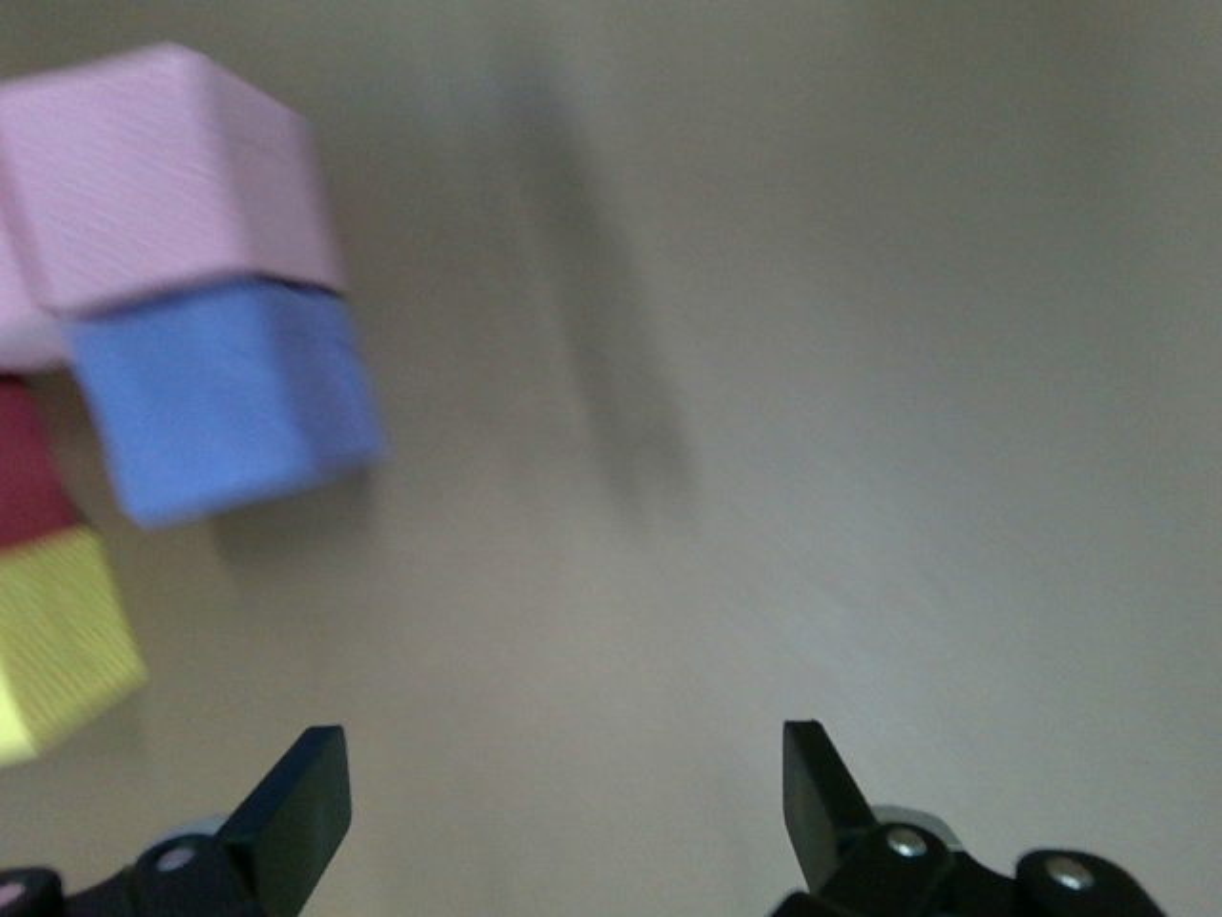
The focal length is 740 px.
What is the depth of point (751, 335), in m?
0.261
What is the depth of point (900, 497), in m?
0.266
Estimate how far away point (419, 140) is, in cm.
25.6
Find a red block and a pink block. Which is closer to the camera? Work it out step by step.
Red block: at (35, 507), depth ≈ 26.2 cm
Pink block: at (163, 176), depth ≈ 20.1 cm
Compare the depths: 20.1 < 26.2
Closer to the camera: pink block
